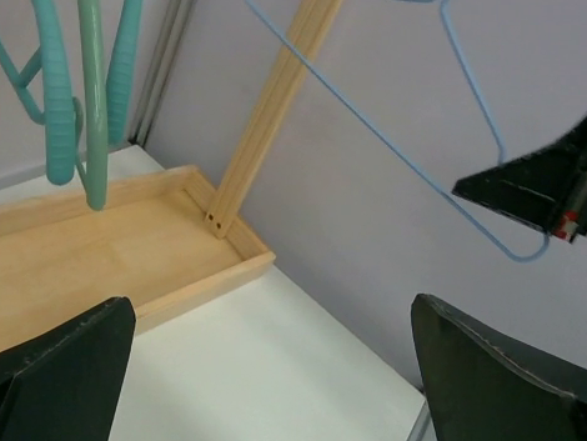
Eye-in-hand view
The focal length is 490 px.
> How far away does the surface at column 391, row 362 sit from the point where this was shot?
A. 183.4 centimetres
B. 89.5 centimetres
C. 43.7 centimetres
B
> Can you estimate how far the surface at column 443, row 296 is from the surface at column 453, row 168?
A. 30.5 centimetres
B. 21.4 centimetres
B
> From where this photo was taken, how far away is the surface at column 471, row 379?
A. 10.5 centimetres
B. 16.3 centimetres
A
